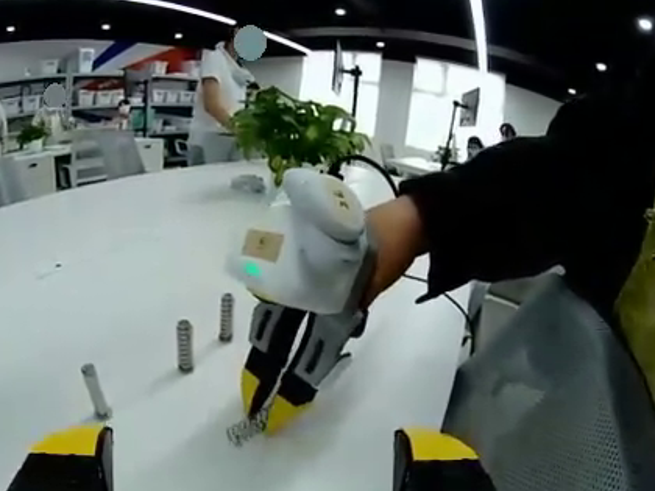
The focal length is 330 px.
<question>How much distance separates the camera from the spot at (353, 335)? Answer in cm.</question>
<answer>Around 22.0cm</answer>
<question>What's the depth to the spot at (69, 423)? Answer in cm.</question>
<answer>Around 18.5cm</answer>
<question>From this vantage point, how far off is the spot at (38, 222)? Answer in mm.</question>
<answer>Around 574mm</answer>
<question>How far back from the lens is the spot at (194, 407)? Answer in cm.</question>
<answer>Around 24.8cm</answer>
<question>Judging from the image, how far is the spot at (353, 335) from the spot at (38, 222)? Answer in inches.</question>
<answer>Around 31.7in</answer>
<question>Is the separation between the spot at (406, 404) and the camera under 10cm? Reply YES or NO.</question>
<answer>NO</answer>
